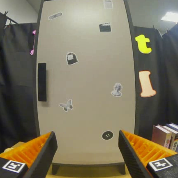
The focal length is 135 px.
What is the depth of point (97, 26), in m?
0.484
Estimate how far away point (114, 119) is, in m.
0.444
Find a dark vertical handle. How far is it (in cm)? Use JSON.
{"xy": [41, 82], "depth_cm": 45.2}
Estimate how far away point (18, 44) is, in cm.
114.3
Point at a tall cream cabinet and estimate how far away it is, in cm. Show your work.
Pixel: (86, 81)
Endpoints: (37, 81), (135, 80)
Apparent span = √((135 − 37)² + (81 − 80)²) = 98 px
Actual span ≈ 34.6 cm
Distance = focal length × actual span ÷ apparent span = 135 × 34.6 ÷ 98 = 47.7 cm
